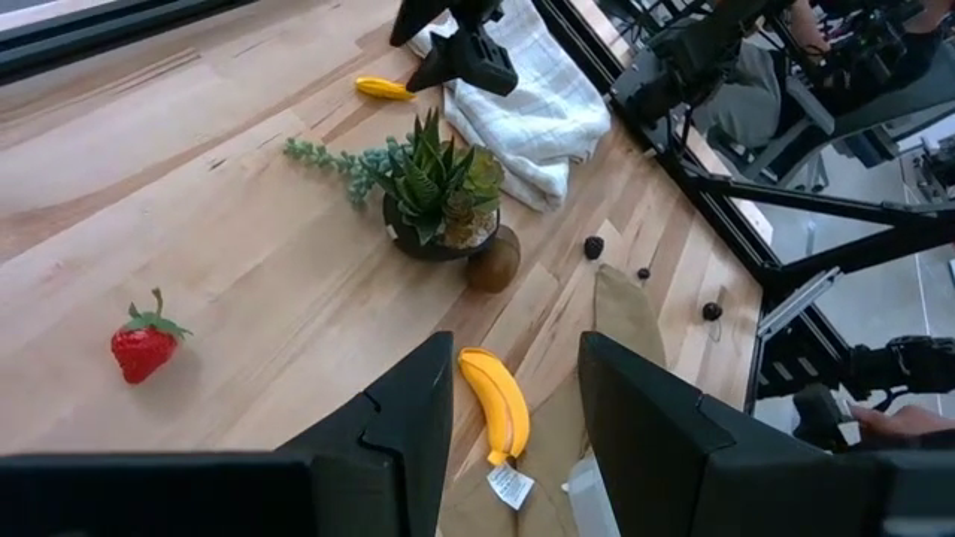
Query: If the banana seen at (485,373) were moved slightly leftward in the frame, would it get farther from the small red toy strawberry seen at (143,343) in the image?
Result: no
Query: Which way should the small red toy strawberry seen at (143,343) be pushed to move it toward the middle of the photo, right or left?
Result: right
